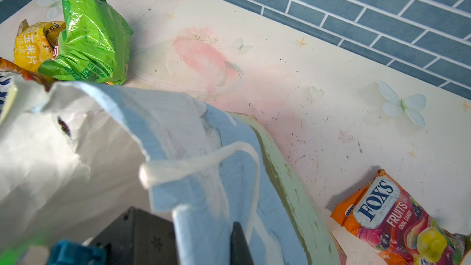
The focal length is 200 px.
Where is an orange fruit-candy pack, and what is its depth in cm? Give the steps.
Location: (381, 215)
Opposite edges: (382, 258), (421, 207)
Size in pixels = sqrt((421 - 382)^2 + (258 - 207)^2) = 64 px
True size: about 9.5 cm
Distance from the camera = focal length * true size / size in pixels = 200 * 9.5 / 64 = 29.7 cm
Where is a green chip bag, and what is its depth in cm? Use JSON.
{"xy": [92, 58], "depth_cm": 32.8}
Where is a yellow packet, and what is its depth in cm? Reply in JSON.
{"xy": [38, 36], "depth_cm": 37.6}
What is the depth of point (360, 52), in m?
0.491
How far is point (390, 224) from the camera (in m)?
0.288
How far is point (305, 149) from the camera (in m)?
0.377
